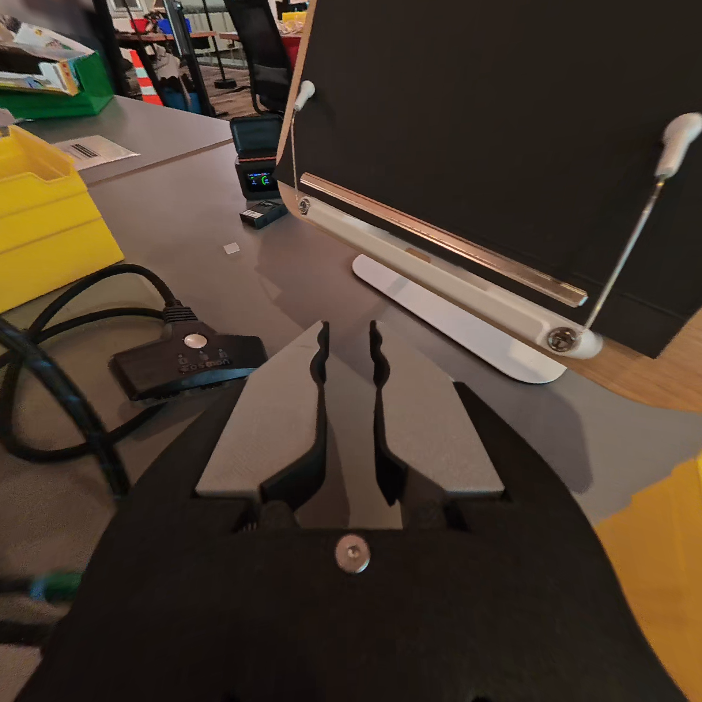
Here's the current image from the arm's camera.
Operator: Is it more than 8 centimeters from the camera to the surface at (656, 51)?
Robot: yes
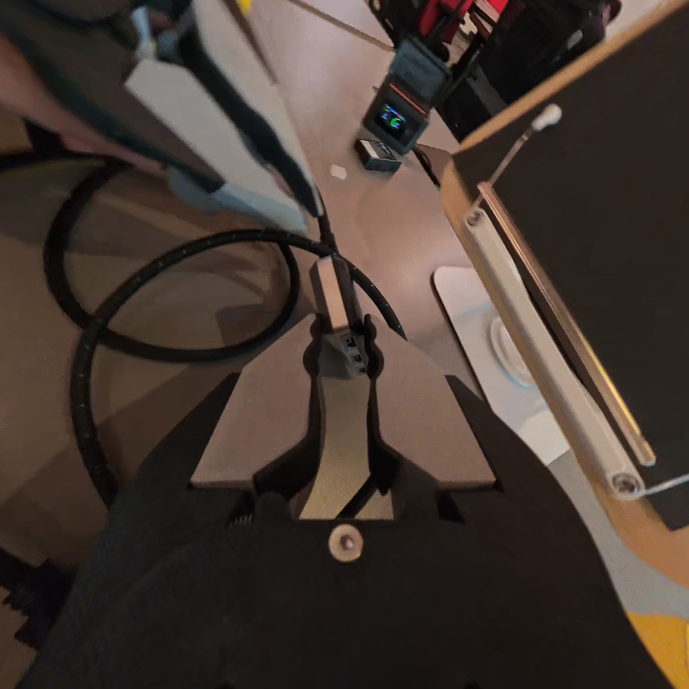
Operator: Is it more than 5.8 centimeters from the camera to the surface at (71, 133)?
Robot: yes
